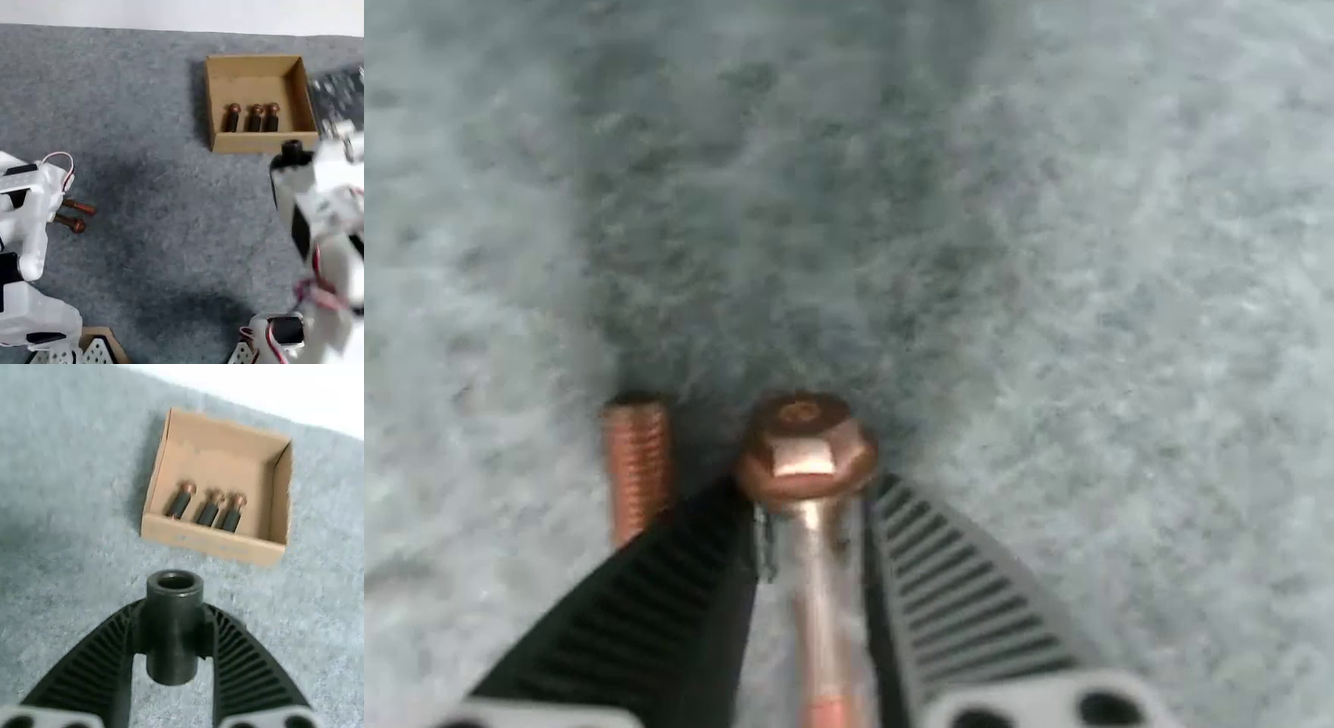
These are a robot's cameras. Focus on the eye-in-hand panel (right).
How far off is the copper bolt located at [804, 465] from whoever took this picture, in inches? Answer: Roughly 3.8 inches from the viewpoint.
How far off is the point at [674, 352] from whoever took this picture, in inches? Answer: Roughly 4.0 inches from the viewpoint.
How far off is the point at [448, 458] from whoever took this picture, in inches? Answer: Roughly 3.9 inches from the viewpoint.
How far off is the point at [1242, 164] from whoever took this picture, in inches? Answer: Roughly 4.3 inches from the viewpoint.
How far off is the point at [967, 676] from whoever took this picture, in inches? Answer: Roughly 3.2 inches from the viewpoint.
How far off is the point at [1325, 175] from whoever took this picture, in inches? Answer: Roughly 4.4 inches from the viewpoint.
